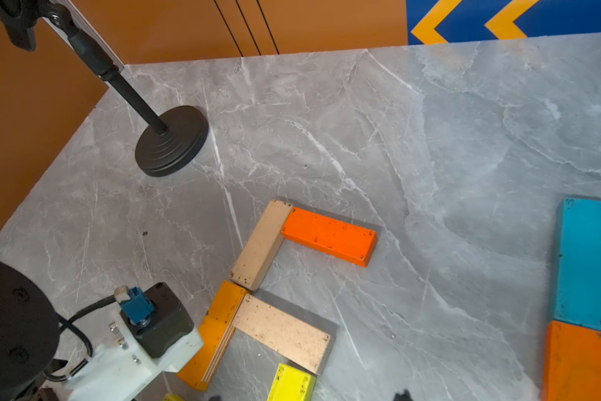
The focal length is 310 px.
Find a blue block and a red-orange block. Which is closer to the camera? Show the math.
Blue block: at (583, 263), depth ≈ 21.0 cm
Red-orange block: at (329, 236), depth ≈ 28.4 cm
Depths: 21.0 < 28.4
Closer: blue block
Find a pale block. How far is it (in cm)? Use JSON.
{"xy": [260, 246], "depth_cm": 30.4}
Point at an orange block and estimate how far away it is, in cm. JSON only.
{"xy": [214, 334], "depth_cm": 27.7}
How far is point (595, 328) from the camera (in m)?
0.19
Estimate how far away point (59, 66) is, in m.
0.57
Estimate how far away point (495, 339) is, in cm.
22.0
